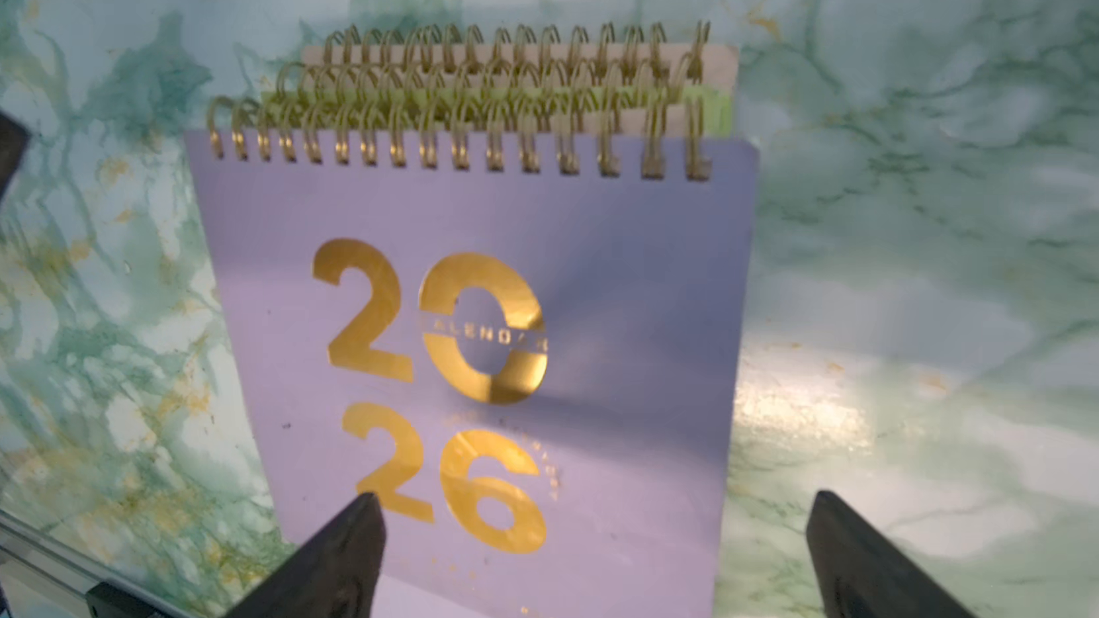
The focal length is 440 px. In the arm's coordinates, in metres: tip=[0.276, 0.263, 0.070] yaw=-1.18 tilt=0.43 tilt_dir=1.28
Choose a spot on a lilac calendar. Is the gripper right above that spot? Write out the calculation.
Lilac calendar: pixel (486, 329)
Where the gripper would land: (601, 485)
Error right in the picture ≈ -0.028 m
Error up in the picture ≈ 0.033 m
Picture right, in the arm's axes = (cos(yaw), sin(yaw)) = (cos(-1.18), sin(-1.18)) = (0.381, -0.925)
Picture up, in the arm's axes = (-sin(yaw), cos(yaw)) = (0.925, 0.381)
Move = error right * picture right + error up * picture up = -0.028 * (0.381, -0.925) + 0.033 * (0.925, 0.381) = (0.020, 0.038) m
New position = tip + move = (0.276, 0.263) + (0.020, 0.038) = (0.296, 0.301) m
Distance to move = sqrt(0.020^2 + 0.038^2) = 0.043 m
Lined up (within 0.02 m)? 0.043 >= 0.02, so no
